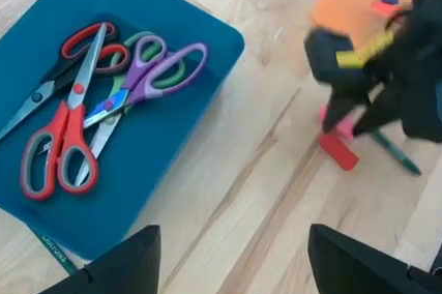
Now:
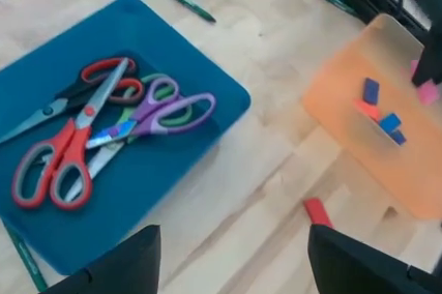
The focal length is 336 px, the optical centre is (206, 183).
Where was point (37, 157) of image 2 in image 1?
[38, 148]
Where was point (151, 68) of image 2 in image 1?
[133, 28]
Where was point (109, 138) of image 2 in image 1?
[105, 112]
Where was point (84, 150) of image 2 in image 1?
[82, 130]
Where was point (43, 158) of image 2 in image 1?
[44, 147]
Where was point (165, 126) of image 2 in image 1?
[159, 88]
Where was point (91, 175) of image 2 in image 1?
[95, 154]
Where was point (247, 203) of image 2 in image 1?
[261, 151]
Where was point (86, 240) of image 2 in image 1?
[105, 220]
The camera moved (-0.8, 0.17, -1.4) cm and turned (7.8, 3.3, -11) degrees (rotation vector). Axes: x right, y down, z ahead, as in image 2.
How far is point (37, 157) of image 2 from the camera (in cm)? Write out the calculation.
Same point in image 1: (38, 148)
Lens distortion: small
With the camera's turn undone = (38, 148) rotated by (-7.8, -3.3, 11) degrees = (21, 159)
Shift in x = 21 - 37 = -16 px
Pixels from centre = 21 - 206 = -185 px
Depth = (focal length * move right - pixels from centre * move ahead) / shift = (336 * (-0.8) - (-185) * (-1.4)) / (-16) = (-268.8 - 259) / (-16) = -527.8 / (-16) = 33.0 cm
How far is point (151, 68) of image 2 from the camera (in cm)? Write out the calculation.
Same point in image 1: (133, 28)
Lens distortion: small
With the camera's turn undone = (133, 28) rotated by (-7.8, -3.3, 11) degrees = (143, 67)
Shift in x = 143 - 151 = -8 px, too small to triangulate
Depth by eye ≈ 40.9 cm
